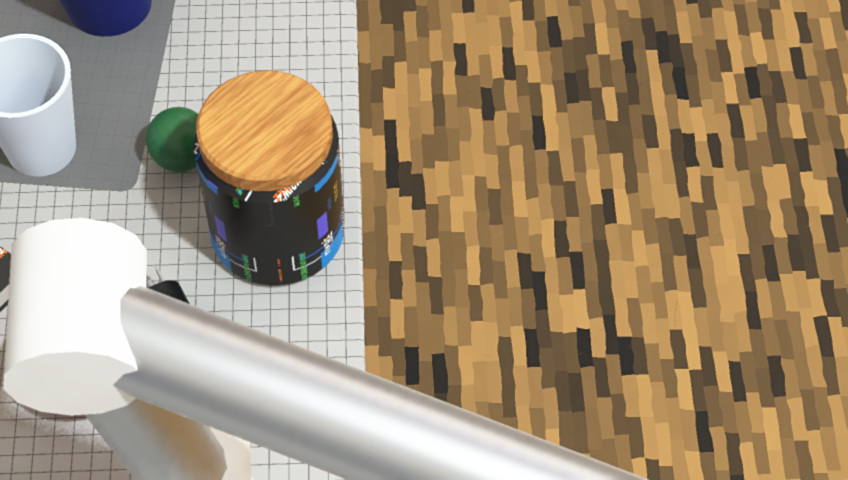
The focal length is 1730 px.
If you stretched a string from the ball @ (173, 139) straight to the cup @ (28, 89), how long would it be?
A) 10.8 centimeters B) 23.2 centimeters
A
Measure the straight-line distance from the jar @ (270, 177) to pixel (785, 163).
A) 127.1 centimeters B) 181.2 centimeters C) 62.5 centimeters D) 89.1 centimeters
A
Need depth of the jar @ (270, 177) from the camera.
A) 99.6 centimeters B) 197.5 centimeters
A
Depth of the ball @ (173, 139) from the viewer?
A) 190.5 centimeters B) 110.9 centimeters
B
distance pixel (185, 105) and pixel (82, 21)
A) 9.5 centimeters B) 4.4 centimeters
A
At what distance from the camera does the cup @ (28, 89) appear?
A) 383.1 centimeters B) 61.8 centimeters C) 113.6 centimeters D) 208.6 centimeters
C
